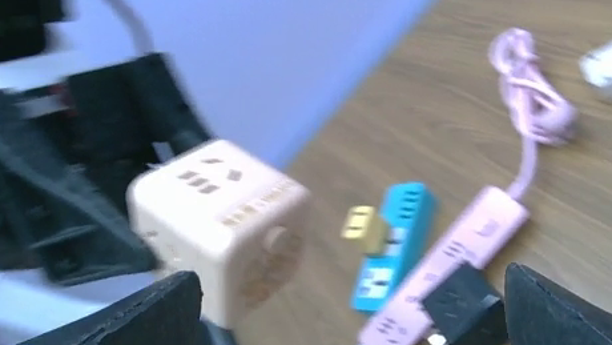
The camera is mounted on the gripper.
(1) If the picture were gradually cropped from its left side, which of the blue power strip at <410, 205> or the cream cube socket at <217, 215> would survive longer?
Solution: The blue power strip
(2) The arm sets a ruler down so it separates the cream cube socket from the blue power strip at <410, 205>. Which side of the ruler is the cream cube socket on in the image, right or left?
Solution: Left
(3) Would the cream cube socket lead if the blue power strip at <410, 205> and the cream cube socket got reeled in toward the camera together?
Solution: Yes
